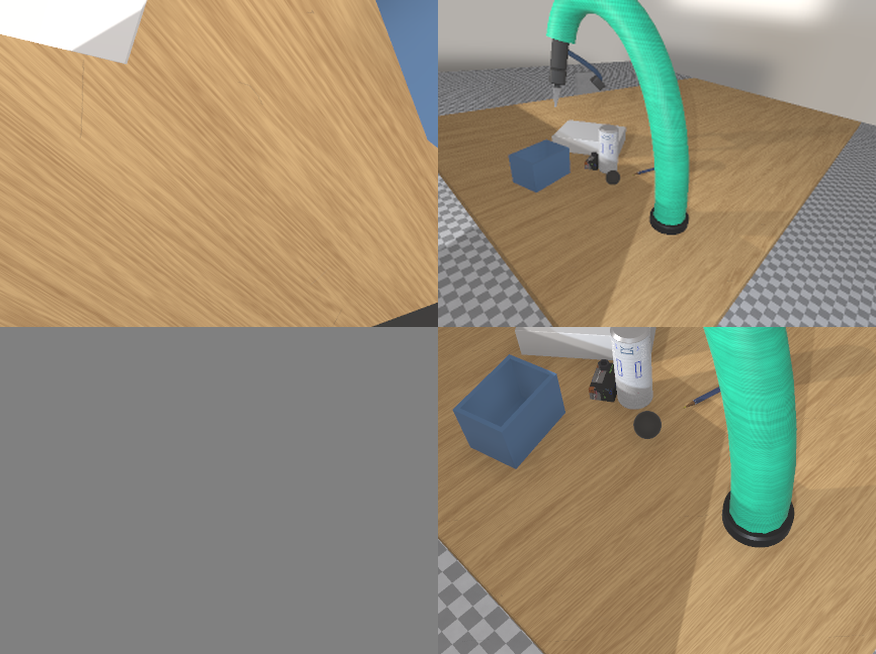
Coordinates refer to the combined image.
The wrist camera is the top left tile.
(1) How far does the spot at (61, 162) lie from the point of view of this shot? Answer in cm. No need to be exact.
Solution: 31 centimetres.
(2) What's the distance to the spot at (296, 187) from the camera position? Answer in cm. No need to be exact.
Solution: 33 centimetres.
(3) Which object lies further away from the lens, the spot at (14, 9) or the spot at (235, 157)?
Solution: The spot at (235, 157).
